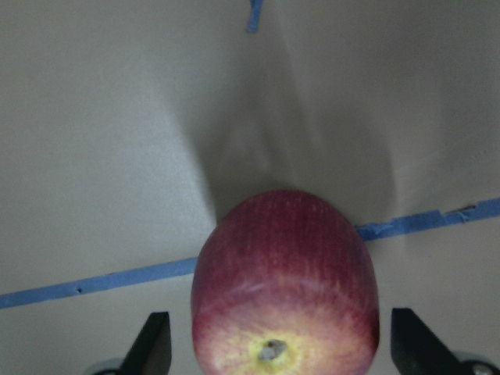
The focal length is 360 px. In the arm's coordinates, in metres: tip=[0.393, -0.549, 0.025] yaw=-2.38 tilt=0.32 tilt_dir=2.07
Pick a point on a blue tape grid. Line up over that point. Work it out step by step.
Blue tape grid: pixel (488, 208)
Spot straight below the gripper: (279, 276)
Error right in the picture ≈ 0.092 m
Error up in the picture ≈ 0.042 m
Picture right, in the arm's axes = (cos(yaw), sin(yaw)) = (cos(-2.38), sin(-2.38)) = (-0.724, -0.690)
Picture up, in the arm's axes = (-sin(yaw), cos(yaw)) = (0.690, -0.724)
Move = error right × picture right + error up × picture up = 0.092 × (-0.724, -0.690) + 0.042 × (0.690, -0.724) = (-0.038, -0.094) m
Target = tip + move = (0.393, -0.549) + (-0.038, -0.094) = (0.355, -0.643) m
Length of the move = √((-0.038)² + (-0.094)²) = 0.101 m
Lined up already (within 0.02 m)? 0.101 ≥ 0.02, so no
